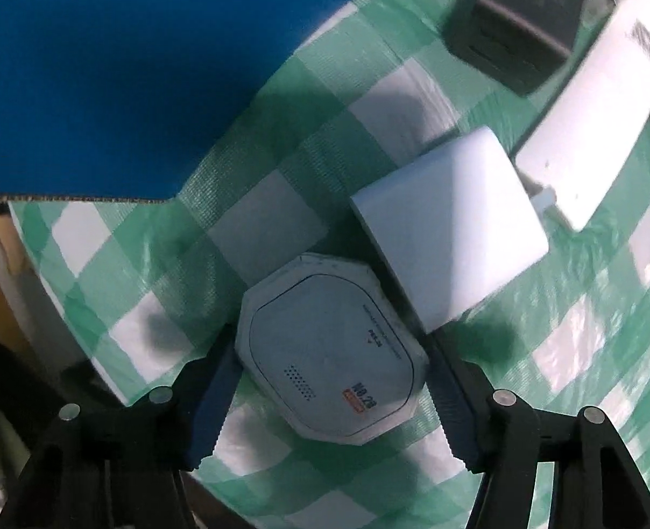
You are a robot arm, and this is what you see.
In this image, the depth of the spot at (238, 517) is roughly 14.3 centimeters.
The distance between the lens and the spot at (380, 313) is 9.9 centimeters.
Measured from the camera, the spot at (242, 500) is 13.9 centimeters away.
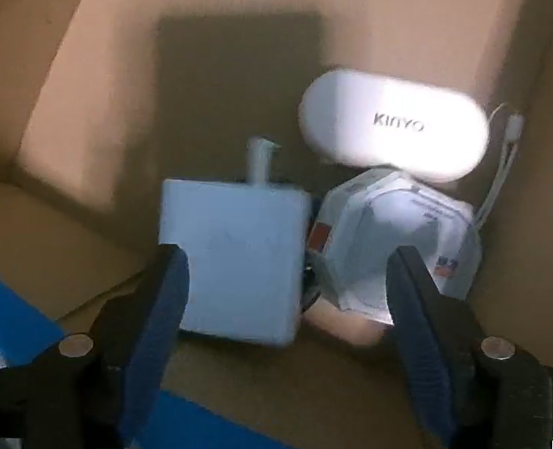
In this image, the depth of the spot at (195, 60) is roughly 19.9 centimeters.
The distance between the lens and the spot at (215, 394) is 13.7 centimeters.
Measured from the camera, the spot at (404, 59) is 18.7 centimeters away.
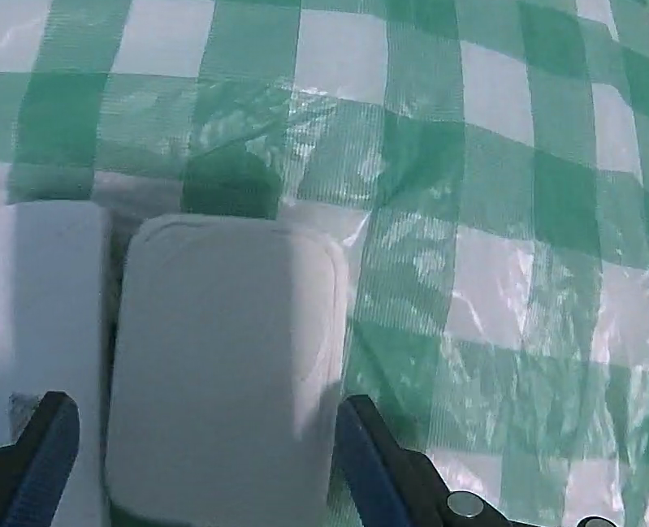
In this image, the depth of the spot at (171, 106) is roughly 14.6 centimeters.
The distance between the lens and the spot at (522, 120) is 16.2 centimeters.
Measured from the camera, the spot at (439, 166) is 15.5 centimeters away.
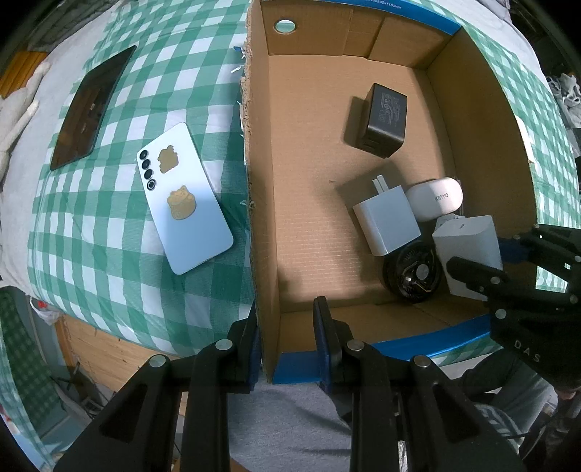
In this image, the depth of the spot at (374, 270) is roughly 20.8 centimeters.
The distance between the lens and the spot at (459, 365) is 22.3 centimeters.
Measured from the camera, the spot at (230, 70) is 20.5 centimeters away.
